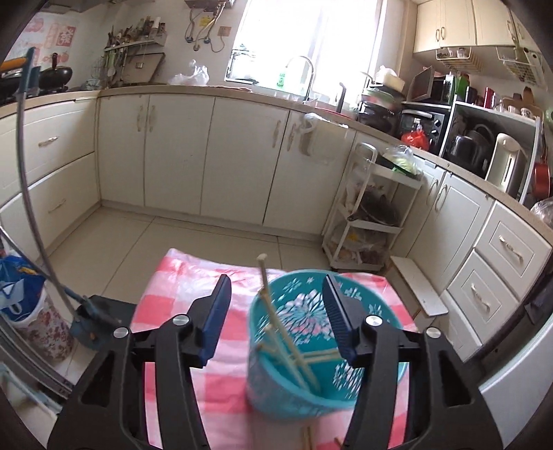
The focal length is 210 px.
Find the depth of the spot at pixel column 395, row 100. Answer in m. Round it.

Roughly 1.16 meters.

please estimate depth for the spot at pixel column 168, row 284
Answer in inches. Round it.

Approximately 12 inches.

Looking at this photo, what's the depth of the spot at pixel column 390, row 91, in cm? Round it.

110 centimeters from the camera.

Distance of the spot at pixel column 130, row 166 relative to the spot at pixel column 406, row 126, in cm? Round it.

Roughly 186 centimeters.

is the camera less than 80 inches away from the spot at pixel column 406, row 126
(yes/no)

yes

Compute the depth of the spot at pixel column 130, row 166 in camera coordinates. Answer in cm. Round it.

Around 98 centimeters.

